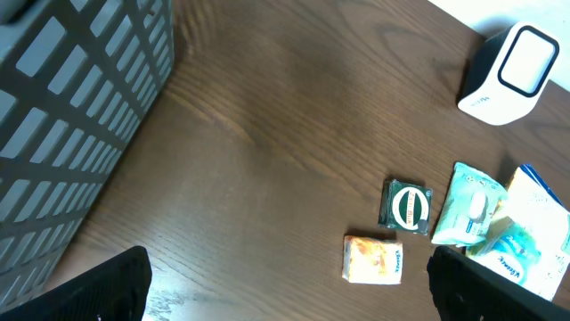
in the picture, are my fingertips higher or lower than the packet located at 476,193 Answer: lower
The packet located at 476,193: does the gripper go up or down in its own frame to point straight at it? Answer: down
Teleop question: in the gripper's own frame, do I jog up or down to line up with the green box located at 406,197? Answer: down
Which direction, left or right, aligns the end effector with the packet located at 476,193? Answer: right
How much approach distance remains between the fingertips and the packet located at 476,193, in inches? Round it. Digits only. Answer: 11
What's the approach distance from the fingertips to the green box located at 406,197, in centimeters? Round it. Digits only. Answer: 25
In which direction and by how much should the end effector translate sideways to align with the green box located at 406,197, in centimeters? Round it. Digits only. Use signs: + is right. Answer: 16
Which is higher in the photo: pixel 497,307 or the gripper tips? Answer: the gripper tips
